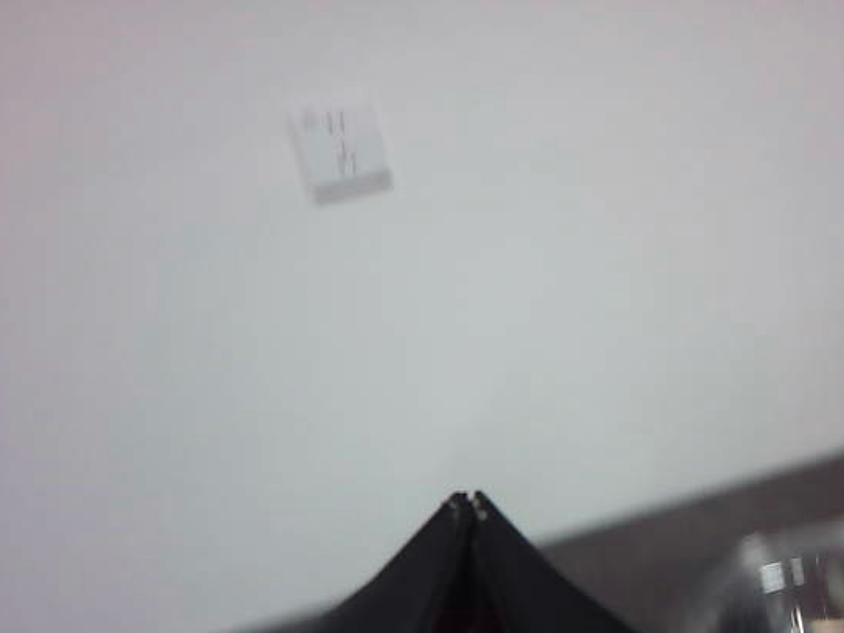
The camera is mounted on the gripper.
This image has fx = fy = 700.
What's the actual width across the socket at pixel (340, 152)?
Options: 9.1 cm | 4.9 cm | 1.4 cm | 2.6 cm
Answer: 9.1 cm
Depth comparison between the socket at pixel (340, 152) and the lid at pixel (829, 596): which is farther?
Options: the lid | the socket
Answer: the socket
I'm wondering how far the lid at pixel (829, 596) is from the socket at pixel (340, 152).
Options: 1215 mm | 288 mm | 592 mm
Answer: 592 mm
